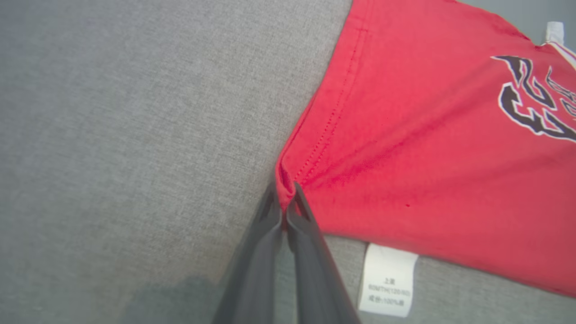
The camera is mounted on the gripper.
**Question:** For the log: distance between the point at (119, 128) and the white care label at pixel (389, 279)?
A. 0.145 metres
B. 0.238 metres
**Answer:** A

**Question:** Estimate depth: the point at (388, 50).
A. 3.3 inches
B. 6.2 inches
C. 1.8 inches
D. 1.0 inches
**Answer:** B

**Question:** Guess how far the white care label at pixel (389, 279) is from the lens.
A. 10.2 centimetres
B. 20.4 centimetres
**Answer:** A

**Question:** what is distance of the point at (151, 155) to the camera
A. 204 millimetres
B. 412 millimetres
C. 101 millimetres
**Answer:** C

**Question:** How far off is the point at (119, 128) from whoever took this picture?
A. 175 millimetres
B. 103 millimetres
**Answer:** B

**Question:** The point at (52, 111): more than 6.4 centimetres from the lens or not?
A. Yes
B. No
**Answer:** A

